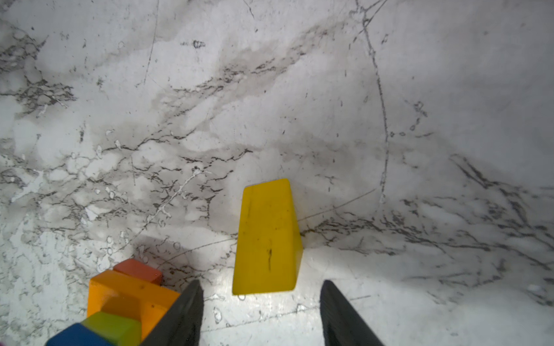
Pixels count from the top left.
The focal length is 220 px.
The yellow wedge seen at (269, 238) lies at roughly 107 mm from the camera.
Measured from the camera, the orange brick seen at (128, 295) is 121 mm away.
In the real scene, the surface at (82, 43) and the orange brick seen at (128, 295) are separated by 177 mm, point to point.
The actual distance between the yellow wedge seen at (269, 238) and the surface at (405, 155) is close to 81 mm.
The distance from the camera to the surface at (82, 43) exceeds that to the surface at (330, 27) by 35 mm.
